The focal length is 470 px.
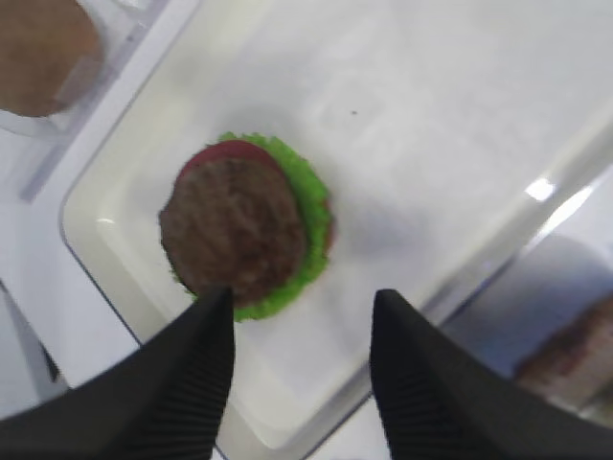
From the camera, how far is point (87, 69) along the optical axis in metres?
0.356

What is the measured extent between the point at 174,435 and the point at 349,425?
0.770 ft

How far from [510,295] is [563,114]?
9.8cm

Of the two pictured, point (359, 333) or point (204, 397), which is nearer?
point (204, 397)

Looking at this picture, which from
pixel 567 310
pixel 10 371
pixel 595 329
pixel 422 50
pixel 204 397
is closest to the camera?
pixel 204 397

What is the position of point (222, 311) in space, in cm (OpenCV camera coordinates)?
(-1.9, 2.2, 10.5)

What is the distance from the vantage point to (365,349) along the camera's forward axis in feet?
0.914

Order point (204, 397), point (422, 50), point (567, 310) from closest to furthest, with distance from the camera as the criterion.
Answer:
1. point (204, 397)
2. point (567, 310)
3. point (422, 50)

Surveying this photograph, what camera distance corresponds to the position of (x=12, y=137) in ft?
1.367

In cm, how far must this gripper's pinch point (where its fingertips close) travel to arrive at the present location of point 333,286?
16.8

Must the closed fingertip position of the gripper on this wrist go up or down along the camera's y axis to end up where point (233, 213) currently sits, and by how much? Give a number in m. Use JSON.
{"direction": "up", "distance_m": 0.026}

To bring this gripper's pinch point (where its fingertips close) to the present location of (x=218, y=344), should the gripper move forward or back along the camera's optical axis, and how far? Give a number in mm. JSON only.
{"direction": "back", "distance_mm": 20}

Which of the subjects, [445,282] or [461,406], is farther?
[445,282]

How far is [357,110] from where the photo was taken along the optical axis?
28.7 cm

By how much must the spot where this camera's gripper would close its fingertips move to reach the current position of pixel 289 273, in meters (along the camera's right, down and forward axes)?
(-0.011, 0.008, 0.142)

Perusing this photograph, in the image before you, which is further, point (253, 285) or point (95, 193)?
point (95, 193)

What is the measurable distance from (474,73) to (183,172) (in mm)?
181

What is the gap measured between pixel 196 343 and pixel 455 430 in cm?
4.8

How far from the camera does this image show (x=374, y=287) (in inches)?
10.97

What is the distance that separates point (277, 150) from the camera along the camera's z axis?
0.282 meters

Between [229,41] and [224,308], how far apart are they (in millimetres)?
262

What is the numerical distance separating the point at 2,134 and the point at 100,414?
44.8cm

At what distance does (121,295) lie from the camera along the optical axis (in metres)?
0.336

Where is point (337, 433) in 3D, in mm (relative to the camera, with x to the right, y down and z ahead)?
(17, 133, 286)

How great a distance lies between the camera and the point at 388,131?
279 mm

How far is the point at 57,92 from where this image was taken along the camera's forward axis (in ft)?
1.156

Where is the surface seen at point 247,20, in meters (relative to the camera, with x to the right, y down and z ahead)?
(-0.042, -0.132, 0.319)
